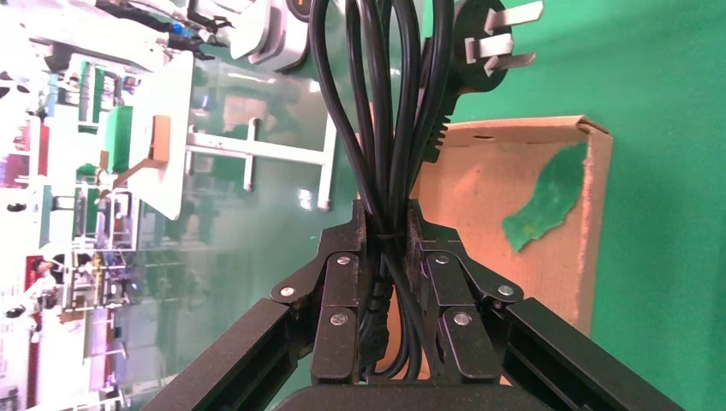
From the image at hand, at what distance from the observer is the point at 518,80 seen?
0.312 m

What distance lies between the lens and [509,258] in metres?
0.315

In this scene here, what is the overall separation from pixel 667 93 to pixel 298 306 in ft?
0.894

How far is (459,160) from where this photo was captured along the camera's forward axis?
13.85 inches

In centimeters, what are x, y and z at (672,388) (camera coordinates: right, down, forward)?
(19.6, 11.3, 23.4)

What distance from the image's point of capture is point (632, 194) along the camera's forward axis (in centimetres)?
25.2

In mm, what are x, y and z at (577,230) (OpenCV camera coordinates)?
(159, 15, 275)

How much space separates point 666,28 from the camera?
0.784ft

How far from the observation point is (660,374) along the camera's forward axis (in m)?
0.239

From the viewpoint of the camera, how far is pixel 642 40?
0.248 meters

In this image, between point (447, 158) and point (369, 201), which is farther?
point (447, 158)

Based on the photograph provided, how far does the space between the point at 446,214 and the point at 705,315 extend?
19.7 cm

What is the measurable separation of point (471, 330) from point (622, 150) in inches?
9.34

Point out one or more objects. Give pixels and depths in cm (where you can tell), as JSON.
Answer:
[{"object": "box", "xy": [541, 276], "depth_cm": 29.5}, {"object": "green scrap", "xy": [544, 205], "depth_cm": 29.3}, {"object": "chunky plug", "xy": [480, 51]}, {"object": "power cord", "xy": [381, 129]}]

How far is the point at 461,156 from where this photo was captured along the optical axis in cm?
35.0

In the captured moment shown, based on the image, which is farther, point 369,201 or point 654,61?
point 654,61
